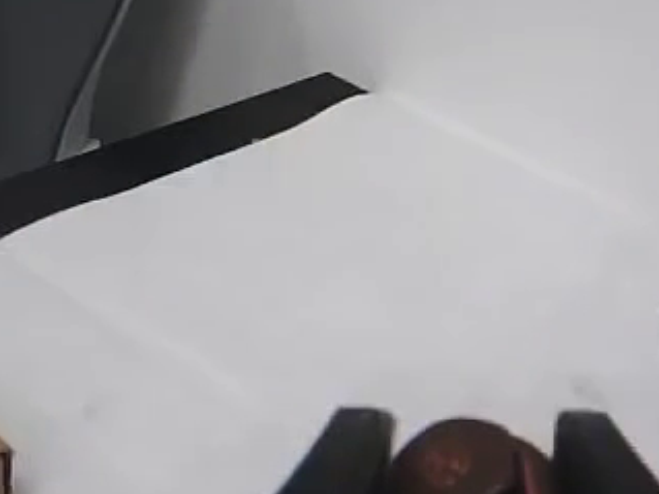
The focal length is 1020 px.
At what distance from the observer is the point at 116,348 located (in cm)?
60.3

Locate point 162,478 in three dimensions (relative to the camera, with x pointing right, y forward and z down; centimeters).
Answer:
(-8.1, 52.5, 11.4)

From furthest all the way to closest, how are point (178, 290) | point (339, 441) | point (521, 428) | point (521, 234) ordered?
point (521, 234), point (178, 290), point (521, 428), point (339, 441)

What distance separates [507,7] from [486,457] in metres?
0.748

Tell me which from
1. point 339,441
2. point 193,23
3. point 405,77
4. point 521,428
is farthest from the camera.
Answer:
point 193,23

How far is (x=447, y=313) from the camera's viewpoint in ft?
2.178

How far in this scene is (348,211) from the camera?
2.477ft

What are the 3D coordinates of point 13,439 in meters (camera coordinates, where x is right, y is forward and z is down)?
(-0.154, 0.538, 0.095)

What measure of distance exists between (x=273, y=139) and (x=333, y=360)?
0.275 meters

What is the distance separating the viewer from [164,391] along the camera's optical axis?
577 mm

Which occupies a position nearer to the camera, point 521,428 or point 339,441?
point 339,441

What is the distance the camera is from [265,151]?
81.3cm

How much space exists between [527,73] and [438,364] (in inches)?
12.26

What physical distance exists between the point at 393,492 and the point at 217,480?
1.417 ft

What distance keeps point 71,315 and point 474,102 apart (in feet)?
1.322

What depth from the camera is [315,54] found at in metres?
0.977

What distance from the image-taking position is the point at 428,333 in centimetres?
64.3

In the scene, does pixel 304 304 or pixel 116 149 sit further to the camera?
pixel 116 149

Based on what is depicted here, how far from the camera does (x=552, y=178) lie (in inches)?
32.95

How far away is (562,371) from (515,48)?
0.310m

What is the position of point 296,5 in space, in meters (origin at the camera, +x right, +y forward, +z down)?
(-0.031, 0.968, -0.229)

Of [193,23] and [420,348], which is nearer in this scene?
[420,348]

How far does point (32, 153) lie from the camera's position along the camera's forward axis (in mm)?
1042
